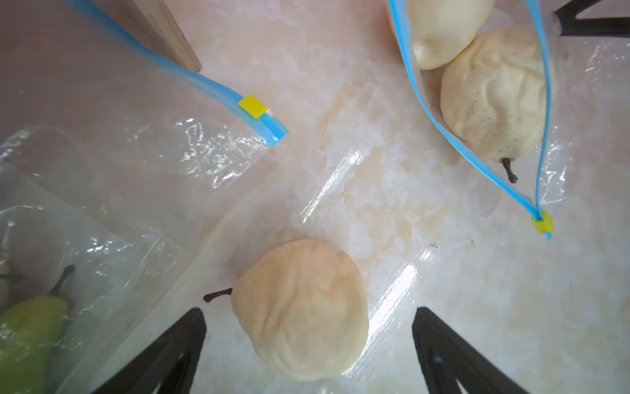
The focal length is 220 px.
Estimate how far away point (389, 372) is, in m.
0.178
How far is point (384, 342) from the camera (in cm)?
18.0
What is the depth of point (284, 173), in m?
0.184
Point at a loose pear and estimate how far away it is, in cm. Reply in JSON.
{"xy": [300, 327], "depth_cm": 11.4}
